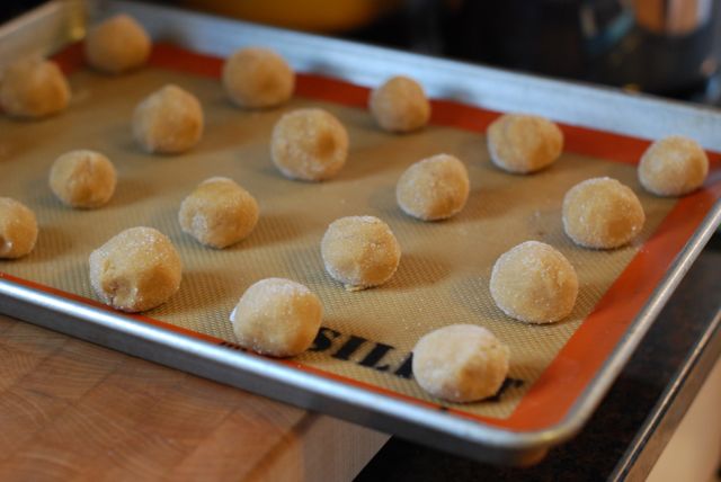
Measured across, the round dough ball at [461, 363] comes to 35 millimeters.
